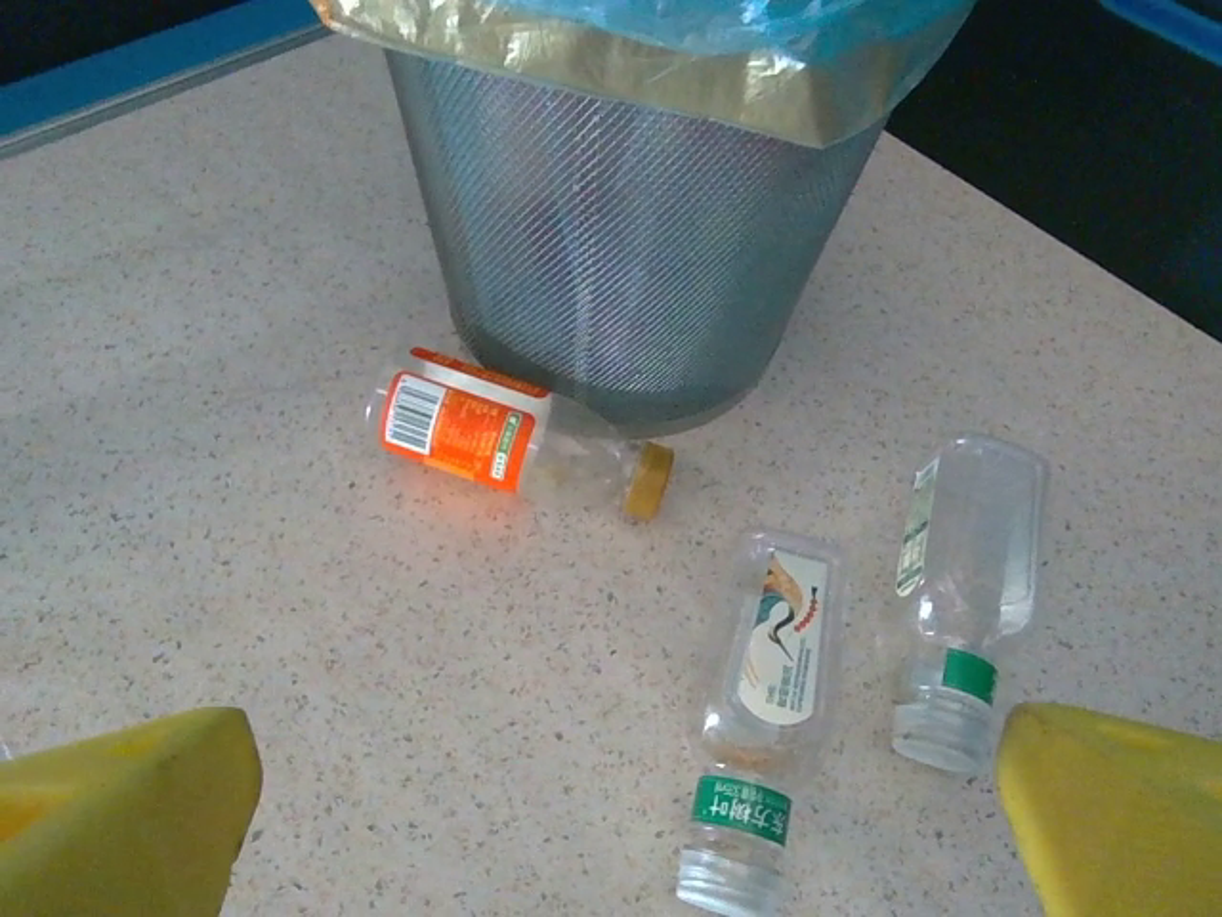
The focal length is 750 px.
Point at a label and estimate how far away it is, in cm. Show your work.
Position in the image: (728, 803)
Edge pixels: (695, 794), (787, 819)
Span in pixels = √((787 − 695)² + (819 − 794)²) = 95 px
Physical span ≈ 3.8 cm
Distance from the camera = focal length × physical span / span in pixels = 750 × 3.8 / 95 = 30.0 cm
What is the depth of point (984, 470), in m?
0.376
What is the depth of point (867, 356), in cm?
48.6
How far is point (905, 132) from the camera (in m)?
0.601
